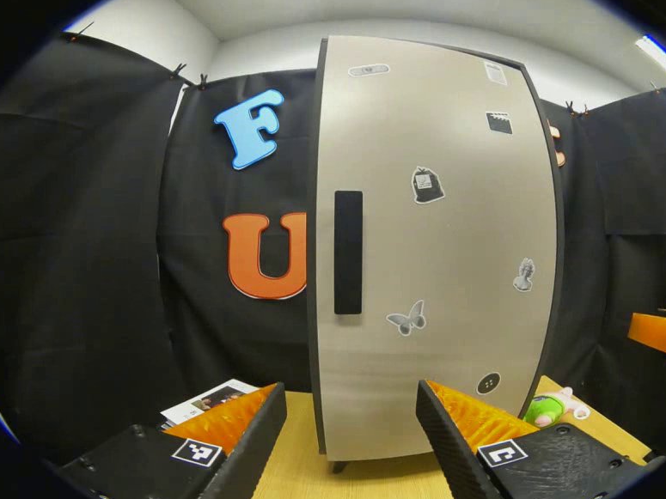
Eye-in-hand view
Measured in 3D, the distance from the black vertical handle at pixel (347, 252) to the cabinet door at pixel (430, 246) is 9.9 cm.
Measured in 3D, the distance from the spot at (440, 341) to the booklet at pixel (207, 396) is 55.8 cm.
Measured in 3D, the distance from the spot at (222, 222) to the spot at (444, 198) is 70.5 cm.
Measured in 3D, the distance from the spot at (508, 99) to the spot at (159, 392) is 124.0 cm.
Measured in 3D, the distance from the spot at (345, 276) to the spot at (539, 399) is 61.4 cm.
